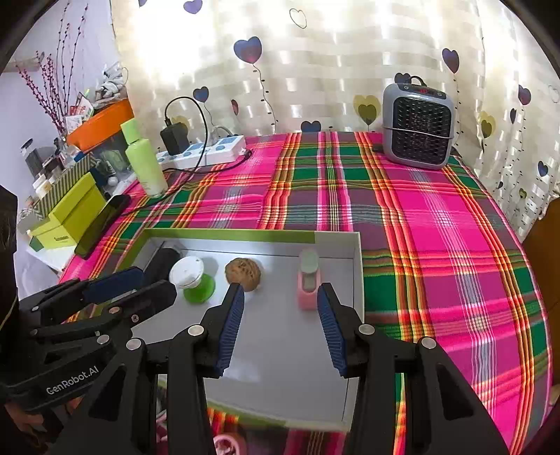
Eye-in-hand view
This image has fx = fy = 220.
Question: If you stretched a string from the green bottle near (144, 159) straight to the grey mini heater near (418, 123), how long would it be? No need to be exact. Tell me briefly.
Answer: Approximately 44 cm.

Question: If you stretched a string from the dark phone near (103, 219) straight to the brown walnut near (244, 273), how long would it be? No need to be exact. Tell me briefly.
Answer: Approximately 36 cm.

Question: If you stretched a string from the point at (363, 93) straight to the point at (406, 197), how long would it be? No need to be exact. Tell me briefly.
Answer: Approximately 29 cm.

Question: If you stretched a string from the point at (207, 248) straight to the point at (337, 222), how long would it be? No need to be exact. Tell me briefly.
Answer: Approximately 14 cm.

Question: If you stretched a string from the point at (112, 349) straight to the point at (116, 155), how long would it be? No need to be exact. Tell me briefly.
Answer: Approximately 59 cm.

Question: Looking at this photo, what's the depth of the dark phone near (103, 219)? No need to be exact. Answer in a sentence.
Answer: The depth is 33 cm.

